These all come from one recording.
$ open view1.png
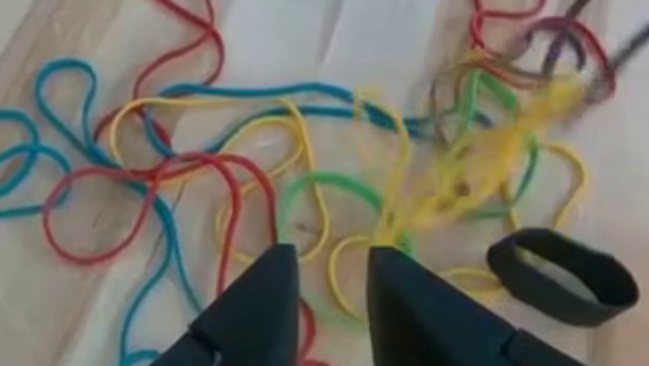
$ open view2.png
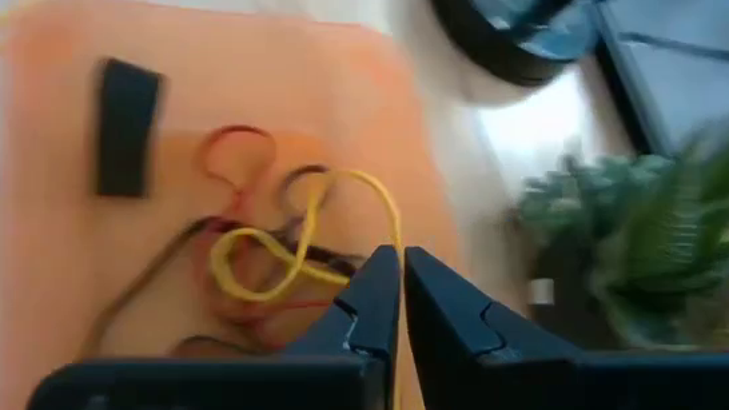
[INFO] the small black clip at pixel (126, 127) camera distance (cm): 15
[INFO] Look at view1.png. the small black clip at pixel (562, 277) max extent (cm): 5
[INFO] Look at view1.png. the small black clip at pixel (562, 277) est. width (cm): 3
